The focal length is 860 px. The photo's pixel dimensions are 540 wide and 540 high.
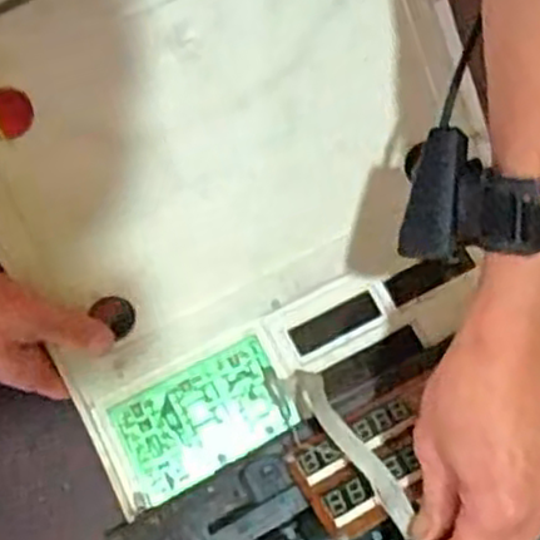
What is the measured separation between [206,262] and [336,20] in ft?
0.59

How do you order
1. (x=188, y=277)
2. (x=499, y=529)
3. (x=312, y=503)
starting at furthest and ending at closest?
(x=188, y=277), (x=312, y=503), (x=499, y=529)

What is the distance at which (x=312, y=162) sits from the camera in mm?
574

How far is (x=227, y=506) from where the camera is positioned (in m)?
0.55

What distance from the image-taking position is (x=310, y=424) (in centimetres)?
56.8

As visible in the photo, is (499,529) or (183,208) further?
(183,208)

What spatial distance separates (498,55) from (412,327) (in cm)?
24.0

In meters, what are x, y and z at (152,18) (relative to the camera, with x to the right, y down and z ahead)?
(-0.072, -0.154, 0.513)

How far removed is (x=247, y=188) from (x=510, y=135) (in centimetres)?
20.7

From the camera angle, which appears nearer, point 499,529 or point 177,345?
point 499,529

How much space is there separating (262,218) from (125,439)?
171 millimetres

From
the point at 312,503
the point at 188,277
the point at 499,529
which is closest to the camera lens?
the point at 499,529

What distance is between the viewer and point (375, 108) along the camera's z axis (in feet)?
1.87

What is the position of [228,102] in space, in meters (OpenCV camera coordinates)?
(-0.027, -0.109, 0.548)

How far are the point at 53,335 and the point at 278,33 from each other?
23.5cm

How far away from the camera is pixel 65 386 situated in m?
0.55

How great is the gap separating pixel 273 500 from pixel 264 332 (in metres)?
0.11

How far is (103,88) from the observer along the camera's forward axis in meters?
0.52

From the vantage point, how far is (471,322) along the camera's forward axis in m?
0.43

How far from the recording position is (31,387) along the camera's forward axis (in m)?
0.54

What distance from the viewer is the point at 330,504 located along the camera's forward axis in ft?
1.67

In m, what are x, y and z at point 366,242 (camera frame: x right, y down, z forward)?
(0.066, -0.019, 0.595)
